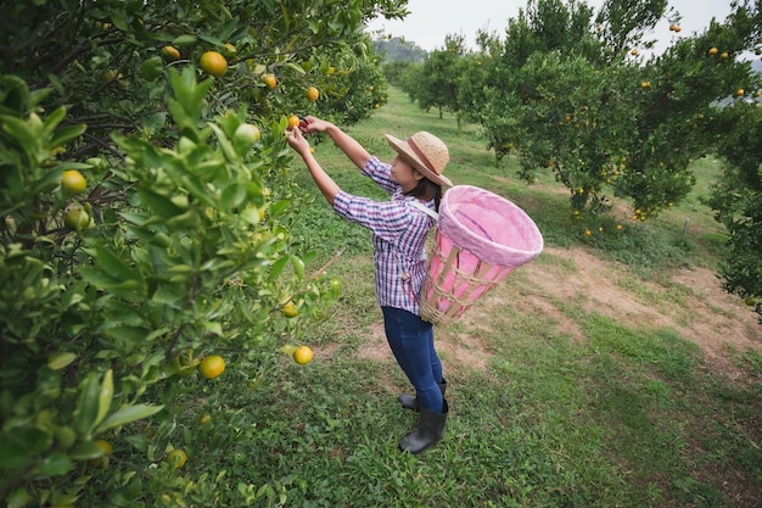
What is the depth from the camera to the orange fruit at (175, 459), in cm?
125.7
